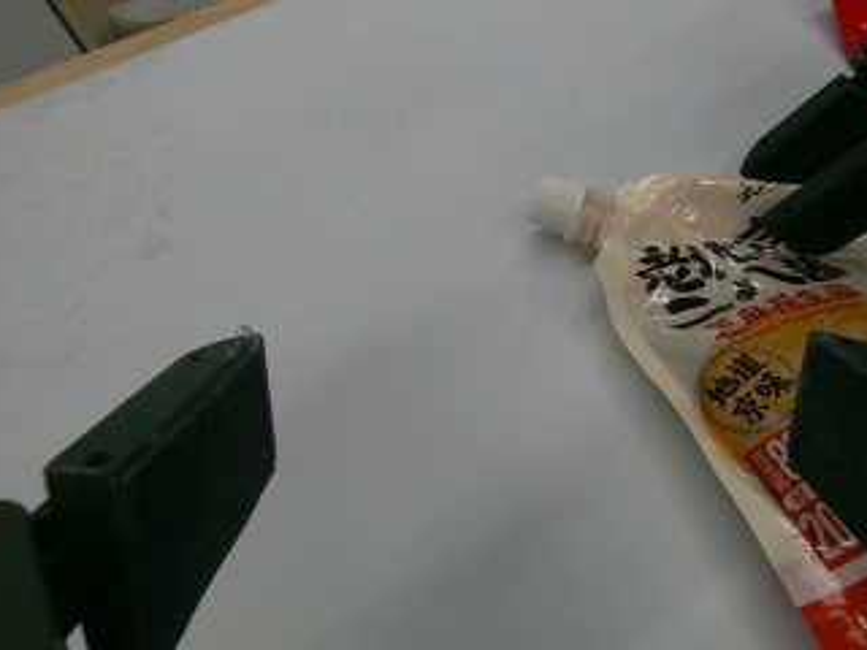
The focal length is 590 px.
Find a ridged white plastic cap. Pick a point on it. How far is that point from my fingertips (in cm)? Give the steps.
Where the fingertips would meet: pixel (516, 363), depth ~ 11.4 cm
Ridged white plastic cap: pixel (559, 196), depth ~ 19.5 cm
Ahead = object depth - fingertip depth = 19.5 - 11.4 = 8.1 cm
Right of the fingertips ~ 2.1 cm
Down from the fingertips ~ -5.0 cm
Total distance = sqrt(ahead**2 + right**2 + down**2) = sqrt(8.1**2 + 2.1**2 + (-5.0)**2) = 9.7 cm
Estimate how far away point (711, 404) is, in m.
0.15
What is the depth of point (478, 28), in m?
0.31
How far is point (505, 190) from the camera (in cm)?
23.1
